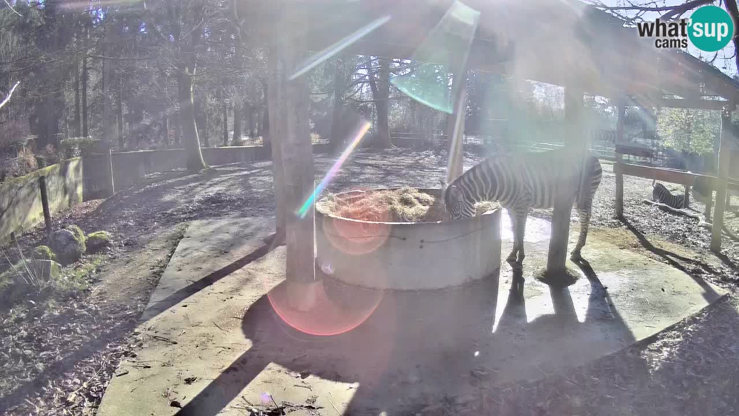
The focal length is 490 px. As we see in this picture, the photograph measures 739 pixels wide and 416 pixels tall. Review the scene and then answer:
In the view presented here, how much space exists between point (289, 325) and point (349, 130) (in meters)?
24.5

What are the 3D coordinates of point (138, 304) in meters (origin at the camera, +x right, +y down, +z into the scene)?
(-2.74, 1.15, 5.77)

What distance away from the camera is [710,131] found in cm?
2297

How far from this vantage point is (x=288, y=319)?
5.25 m

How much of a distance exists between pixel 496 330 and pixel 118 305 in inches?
171

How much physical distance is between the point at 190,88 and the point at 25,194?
30.3ft

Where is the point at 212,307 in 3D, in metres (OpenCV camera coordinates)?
(-1.80, 1.14, 5.57)

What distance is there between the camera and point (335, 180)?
1664cm

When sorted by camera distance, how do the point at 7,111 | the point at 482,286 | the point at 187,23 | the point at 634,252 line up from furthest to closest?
the point at 7,111 → the point at 187,23 → the point at 634,252 → the point at 482,286

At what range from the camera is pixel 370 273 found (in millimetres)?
6172

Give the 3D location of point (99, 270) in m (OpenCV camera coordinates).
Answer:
(-4.05, 0.93, 7.27)

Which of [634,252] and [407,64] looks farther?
[407,64]

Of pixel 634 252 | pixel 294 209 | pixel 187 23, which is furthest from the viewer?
pixel 187 23

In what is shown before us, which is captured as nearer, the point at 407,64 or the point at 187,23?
the point at 187,23

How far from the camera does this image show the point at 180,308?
552cm

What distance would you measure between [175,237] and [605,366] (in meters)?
7.48

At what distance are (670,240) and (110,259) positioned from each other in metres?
9.80

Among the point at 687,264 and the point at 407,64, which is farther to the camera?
the point at 407,64

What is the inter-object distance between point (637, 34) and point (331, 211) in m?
4.67

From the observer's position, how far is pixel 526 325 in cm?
510

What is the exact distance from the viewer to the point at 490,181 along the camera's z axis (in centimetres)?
701

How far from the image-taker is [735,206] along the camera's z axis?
39.6 ft

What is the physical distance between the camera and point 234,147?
79.5 feet
